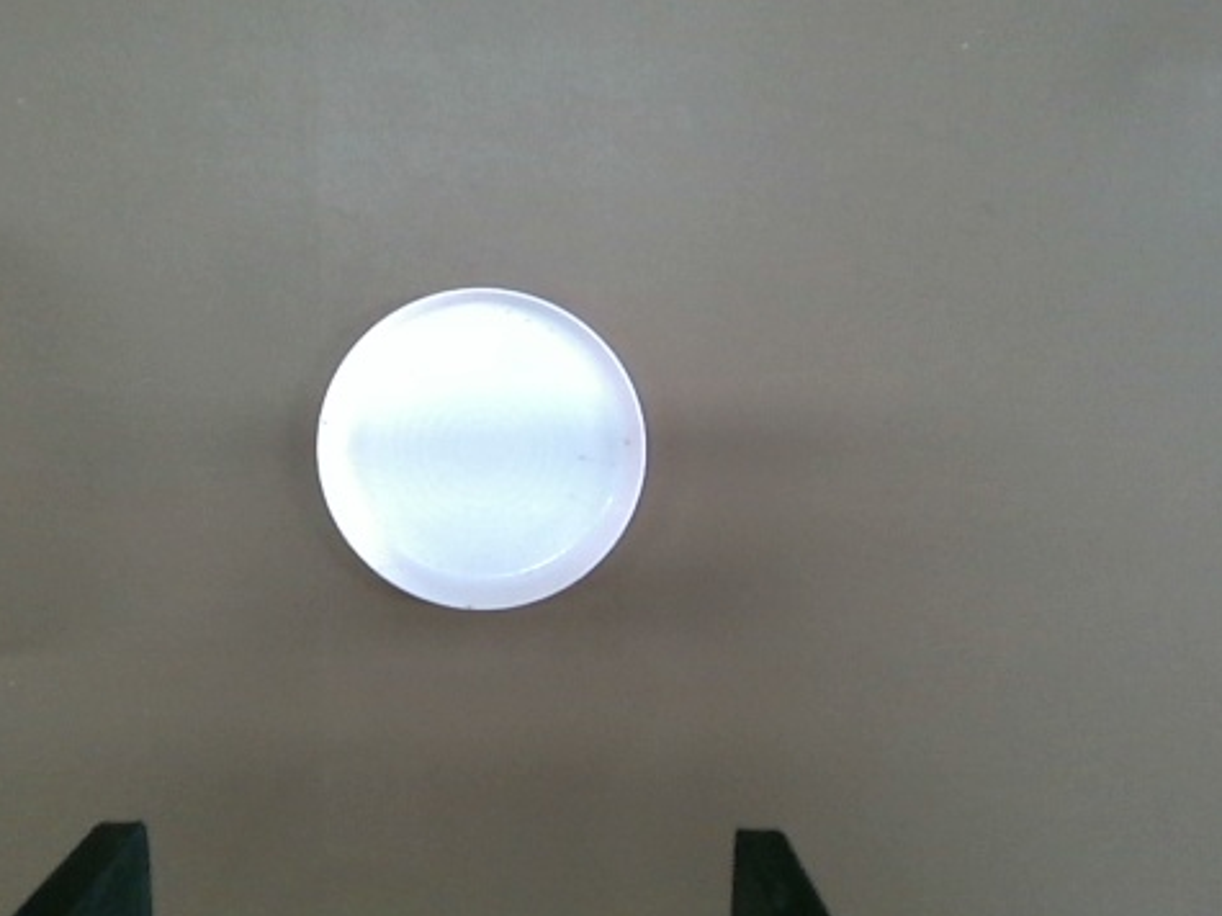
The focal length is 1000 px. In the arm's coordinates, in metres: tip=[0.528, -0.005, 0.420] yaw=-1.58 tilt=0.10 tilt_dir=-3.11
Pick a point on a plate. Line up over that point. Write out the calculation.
Plate: pixel (479, 423)
Spot straight below the gripper: (489, 439)
Gap right in the picture ≈ -0.005 m
Gap up in the picture ≈ 0.009 m
Picture right, in the arm's axes = (cos(yaw), sin(yaw)) = (cos(-1.58), sin(-1.58)) = (-0.009, -1.000)
Picture up, in the arm's axes = (-sin(yaw), cos(yaw)) = (1.000, -0.009)
Move = gap right × picture right + gap up × picture up = -0.005 × (-0.009, -1.000) + 0.009 × (1.000, -0.009) = (0.009, 0.005) m
Target = tip + move = (0.528, -0.005) + (0.009, 0.005) = (0.537, 0.000) m
Length of the move = √(0.009² + 0.005²) = 0.010 m
Lined up before moving (within 0.02 m)? 0.010 < 0.02, so yes
